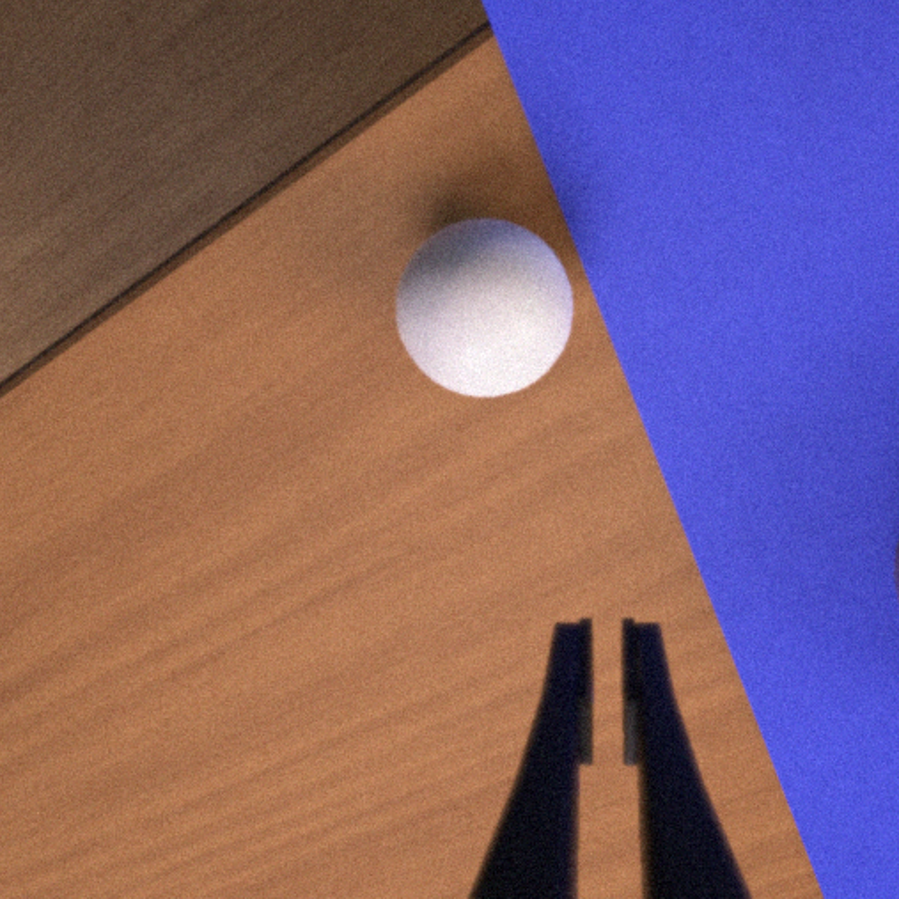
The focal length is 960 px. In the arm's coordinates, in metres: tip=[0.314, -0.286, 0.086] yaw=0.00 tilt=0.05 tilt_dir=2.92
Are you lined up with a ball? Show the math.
Ball: pixel (484, 307)
Spot straight below the gripper: (627, 286)
Offset right in the image ≈ -0.028 m
Offset up in the image ≈ 0.012 m (measured parallel to the ground, though from here the point appears below the landing spot)
Image right, in the arm's axes = (cos(yaw), sin(yaw)) = (cos(0.00), sin(0.00)) = (1.000, 0.000)
Image up, in the arm's axes = (-sin(yaw), cos(yaw)) = (0.000, 1.000)
Move = offset right × image right + offset up × image up = -0.028 × (1.000, 0.000) + 0.012 × (0.000, 1.000) = (-0.028, 0.012) m
Goal = tip + move = (0.314, -0.286) + (-0.028, 0.012) = (0.286, -0.274) m
Length of the move = √((-0.028)² + 0.012²) = 0.030 m
Lined up (within 0.02 m)? 0.030 ≥ 0.02, so no
